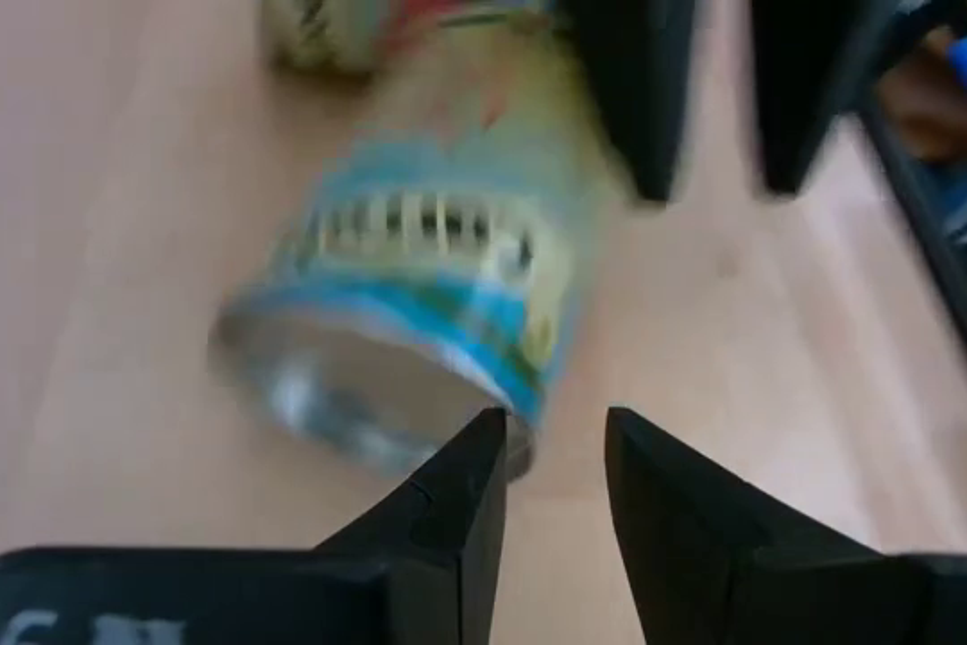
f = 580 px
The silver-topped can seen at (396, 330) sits 0.036 metres from the gripper's fingertips.
